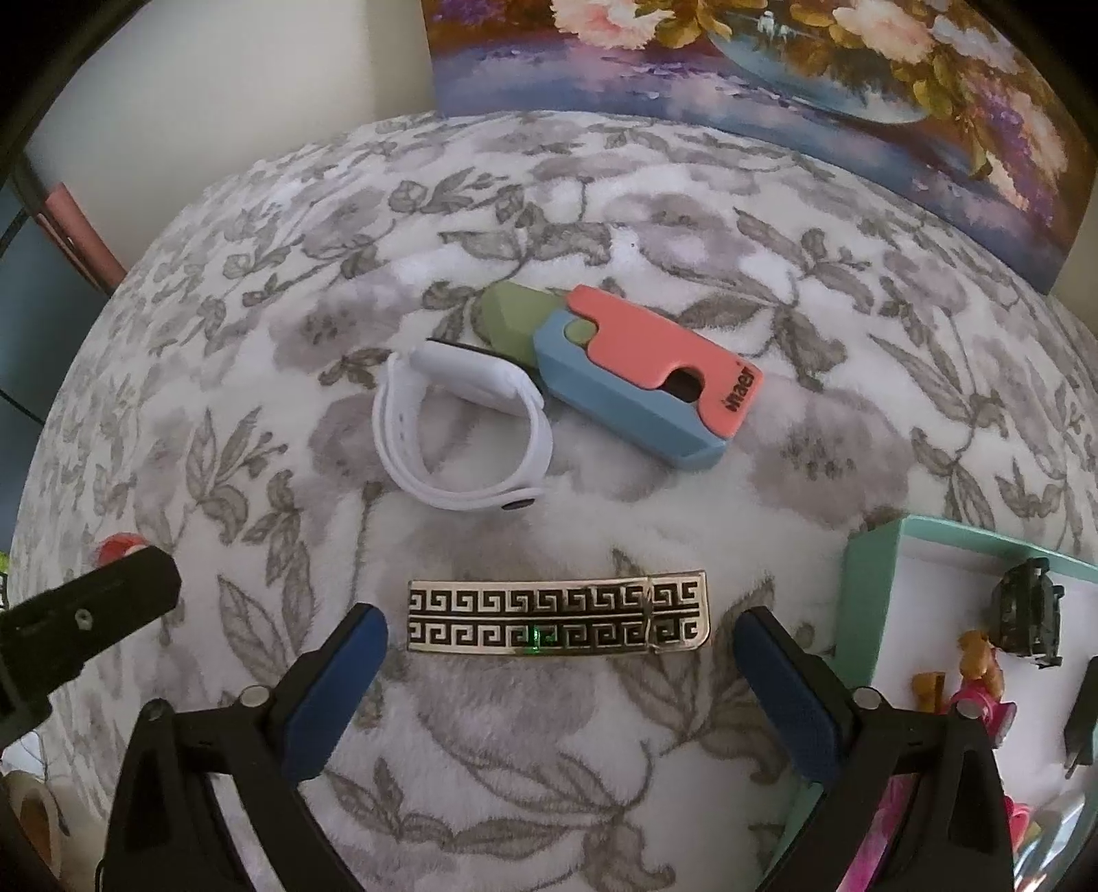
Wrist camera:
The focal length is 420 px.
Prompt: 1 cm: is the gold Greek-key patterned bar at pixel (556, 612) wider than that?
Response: Yes

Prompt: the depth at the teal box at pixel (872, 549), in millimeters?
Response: Its depth is about 94 mm.

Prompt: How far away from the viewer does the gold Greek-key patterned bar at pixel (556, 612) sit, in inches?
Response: Looks like 4.3 in.

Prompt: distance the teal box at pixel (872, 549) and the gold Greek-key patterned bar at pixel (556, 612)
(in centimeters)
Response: The distance is about 9.2 cm.

